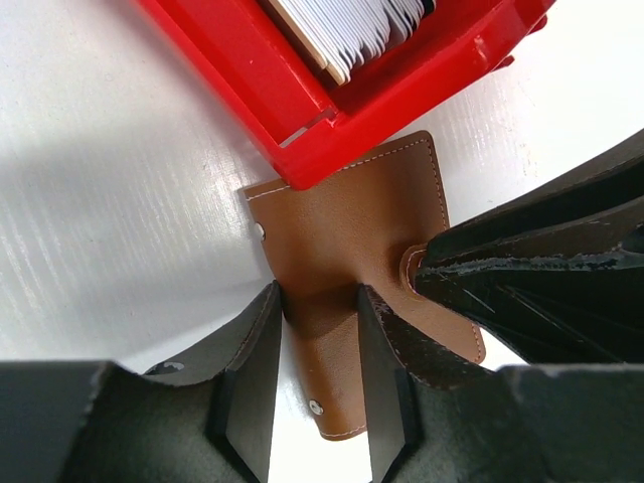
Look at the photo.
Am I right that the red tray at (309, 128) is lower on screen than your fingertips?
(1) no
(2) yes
(1) no
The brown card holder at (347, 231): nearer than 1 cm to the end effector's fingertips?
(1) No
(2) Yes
(1) No
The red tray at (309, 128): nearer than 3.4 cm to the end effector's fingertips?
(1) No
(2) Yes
(1) No
